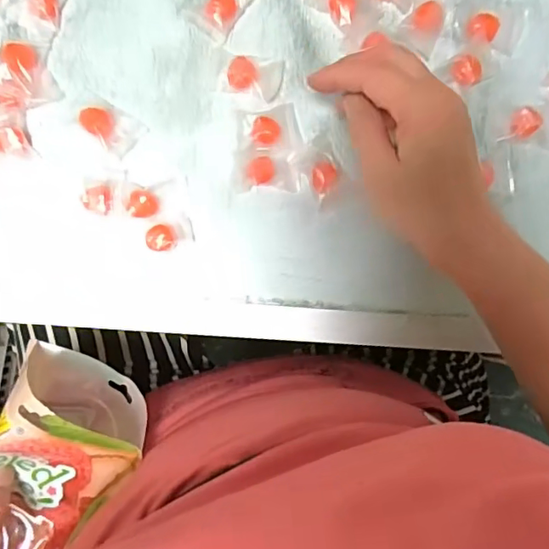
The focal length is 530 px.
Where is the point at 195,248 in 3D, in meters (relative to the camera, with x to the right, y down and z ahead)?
(-0.056, -0.019, 0.379)

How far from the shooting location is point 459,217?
289 millimetres

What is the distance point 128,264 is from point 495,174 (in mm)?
276

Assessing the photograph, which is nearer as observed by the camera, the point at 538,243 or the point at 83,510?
the point at 83,510

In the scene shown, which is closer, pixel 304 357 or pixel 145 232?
pixel 145 232

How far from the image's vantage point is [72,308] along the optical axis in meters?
0.363

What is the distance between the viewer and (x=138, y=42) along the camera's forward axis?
38.6 centimetres

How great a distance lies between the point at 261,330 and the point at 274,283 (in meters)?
0.036

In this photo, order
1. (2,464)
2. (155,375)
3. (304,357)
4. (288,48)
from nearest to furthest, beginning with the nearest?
(2,464), (288,48), (304,357), (155,375)

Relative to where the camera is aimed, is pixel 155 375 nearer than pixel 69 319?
No

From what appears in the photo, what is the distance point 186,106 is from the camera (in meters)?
0.385

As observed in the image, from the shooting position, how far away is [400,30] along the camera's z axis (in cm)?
38.5

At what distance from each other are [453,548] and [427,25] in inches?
13.72

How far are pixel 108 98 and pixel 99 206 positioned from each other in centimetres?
8.1

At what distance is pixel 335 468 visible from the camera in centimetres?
23.0

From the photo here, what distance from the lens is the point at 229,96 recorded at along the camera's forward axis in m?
0.382

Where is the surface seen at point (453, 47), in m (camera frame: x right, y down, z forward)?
(0.134, -0.170, 0.395)

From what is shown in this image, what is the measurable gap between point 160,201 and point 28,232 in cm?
9.5

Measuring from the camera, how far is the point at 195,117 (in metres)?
0.384

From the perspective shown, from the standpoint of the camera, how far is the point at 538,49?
400mm

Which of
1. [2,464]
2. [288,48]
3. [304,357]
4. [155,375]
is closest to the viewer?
[2,464]

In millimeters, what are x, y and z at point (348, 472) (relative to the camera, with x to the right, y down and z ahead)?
(31, 83, 223)

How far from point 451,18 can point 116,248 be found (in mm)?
300
